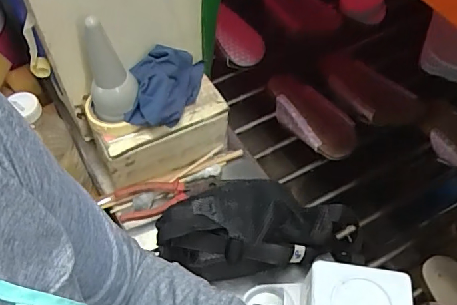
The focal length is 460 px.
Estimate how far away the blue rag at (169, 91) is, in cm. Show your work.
Endpoints: (161, 45), (161, 126)
Real span ≈ 11.7 cm
Span in the image = 126 - 45 = 81 px
Depth = focal length * real span / span in the image = 460 * 11.7 / 81 = 66.4 cm
